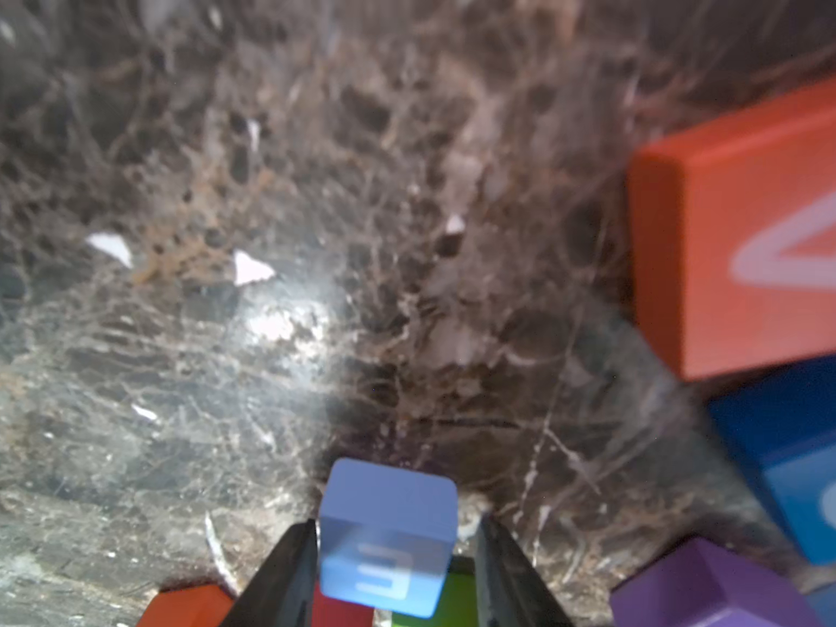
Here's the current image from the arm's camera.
vertical gripper-frame offset to the cube near x=790, y=243 in m? No need to be exact.
Answer:
0.08 m up in the wrist view.
Is the gripper more to the left than the cube near x=790, y=243 is? Answer yes or no.
Answer:
yes
